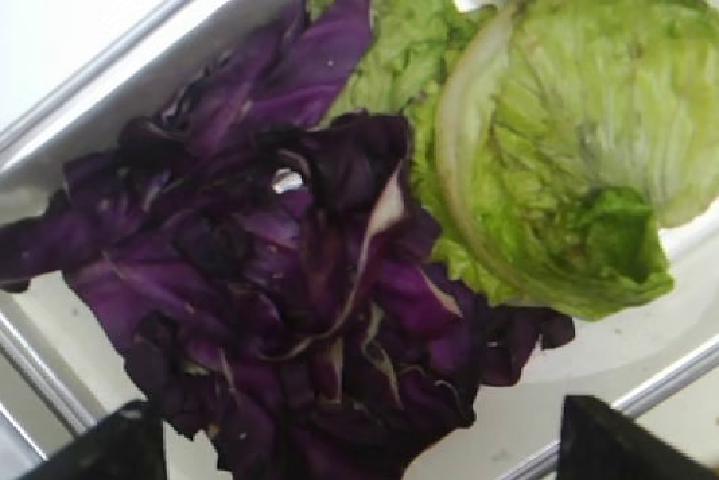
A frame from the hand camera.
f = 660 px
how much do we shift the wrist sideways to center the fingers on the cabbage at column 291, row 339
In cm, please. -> left by 1.9
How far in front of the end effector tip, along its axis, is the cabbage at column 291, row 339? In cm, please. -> 6.0
